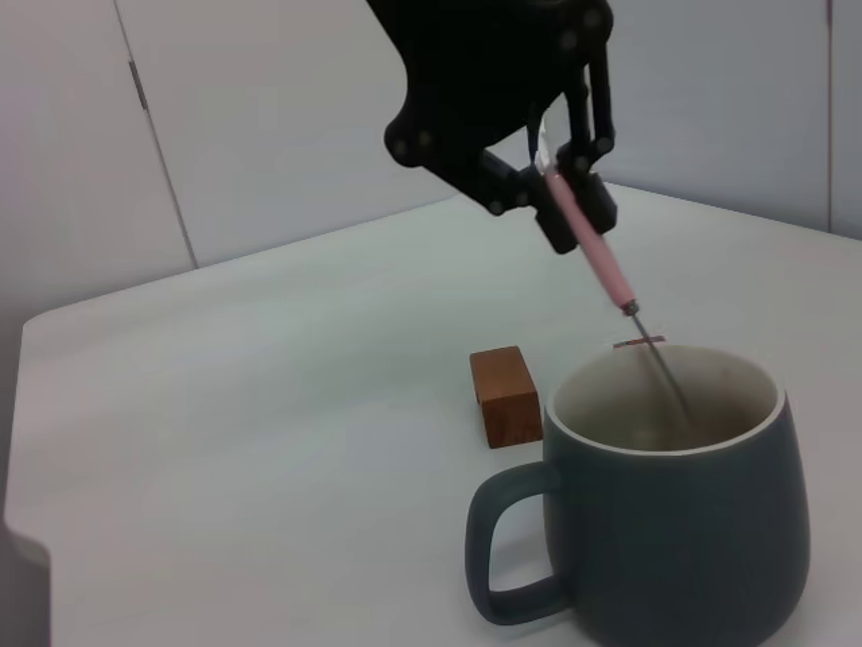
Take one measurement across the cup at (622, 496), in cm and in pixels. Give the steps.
True span ≈ 11.1 cm
Edge pixels: (474, 496), (806, 496)
Span in the image = 806 − 474 = 332 px
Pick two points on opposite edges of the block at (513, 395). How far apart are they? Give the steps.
True span ≈ 2.9 cm
Edge pixels: (478, 402), (535, 391)
Span in the image = √((535 − 478)² + (402 − 391)²) = 58 px
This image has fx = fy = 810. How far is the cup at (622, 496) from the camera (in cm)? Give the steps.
Distance = focal length × true span ÷ span in the image = 810 × 11.1 ÷ 332 = 27.1 cm
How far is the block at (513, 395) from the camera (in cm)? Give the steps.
Distance = focal length × true span ÷ span in the image = 810 × 2.9 ÷ 58 = 40.5 cm
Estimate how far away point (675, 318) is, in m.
0.541
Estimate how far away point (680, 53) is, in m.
0.734
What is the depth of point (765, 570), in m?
0.266
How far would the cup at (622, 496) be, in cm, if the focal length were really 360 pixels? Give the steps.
Distance = focal length × true span ÷ span in the image = 360 × 11.1 ÷ 332 = 12.0 cm
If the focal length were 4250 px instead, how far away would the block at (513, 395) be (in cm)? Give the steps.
Distance = focal length × true span ÷ span in the image = 4250 × 2.9 ÷ 58 = 212.5 cm
